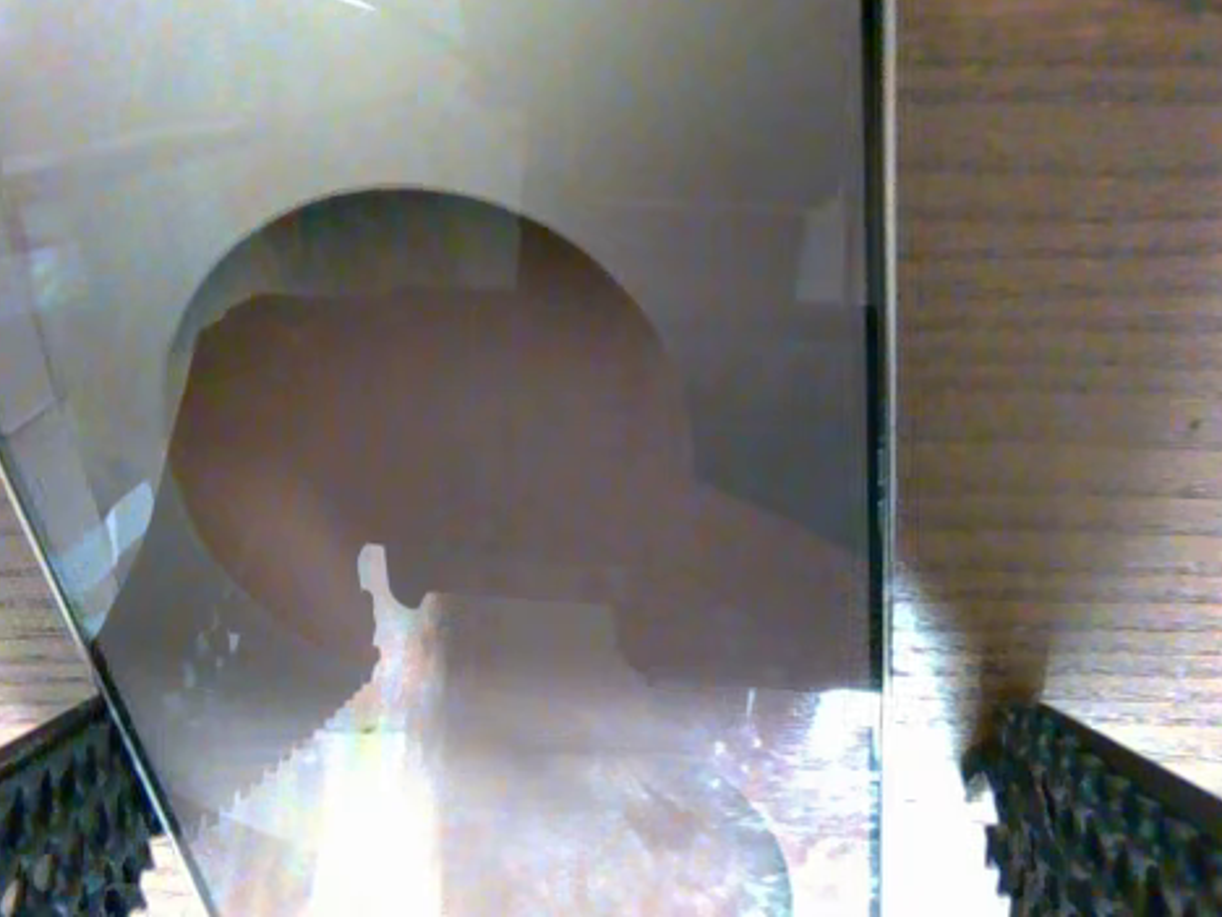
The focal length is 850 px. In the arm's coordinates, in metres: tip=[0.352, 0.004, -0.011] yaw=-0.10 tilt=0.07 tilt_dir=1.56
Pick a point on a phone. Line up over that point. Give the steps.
Phone: pixel (515, 369)
Going straight down, the gripper lands at: (589, 748)
Gap right in the picture ~ -0.007 m
Gap up in the picture ~ 0.047 m
Picture right, in the arm's axes = (cos(yaw), sin(yaw)) = (cos(-0.10), sin(-0.10)) = (0.995, -0.100)
Picture up, in the arm's axes = (-sin(yaw), cos(yaw)) = (0.100, 0.995)
Move = gap right * picture right + gap up * picture up = -0.007 * (0.995, -0.100) + 0.047 * (0.100, 0.995) = (-0.002, 0.047) m
Goal = tip + move = (0.352, 0.004) + (-0.002, 0.047) = (0.350, 0.051) m
Length of the move = sqrt((-0.002)**2 + 0.047**2) = 0.047 m
Lined up before the move (within 0.02 m)? 0.047 >= 0.02, so no
